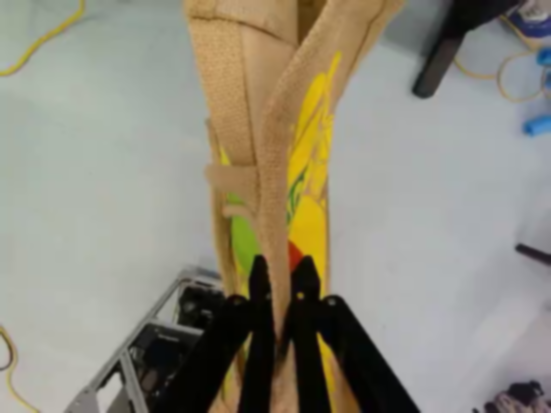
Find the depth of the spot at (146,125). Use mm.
roughly 725 millimeters
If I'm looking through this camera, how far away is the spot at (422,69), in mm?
roughly 690 millimeters
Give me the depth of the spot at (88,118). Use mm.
roughly 716 millimeters
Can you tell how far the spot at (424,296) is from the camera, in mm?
roughly 953 millimeters
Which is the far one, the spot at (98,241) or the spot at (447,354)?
the spot at (447,354)
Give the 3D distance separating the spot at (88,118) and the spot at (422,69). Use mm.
roughly 1174 millimeters
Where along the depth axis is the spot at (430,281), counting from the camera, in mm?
roughly 931 millimeters
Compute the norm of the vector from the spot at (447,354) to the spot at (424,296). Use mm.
roughly 423 millimeters
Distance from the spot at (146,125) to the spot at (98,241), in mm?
roughly 530 millimeters
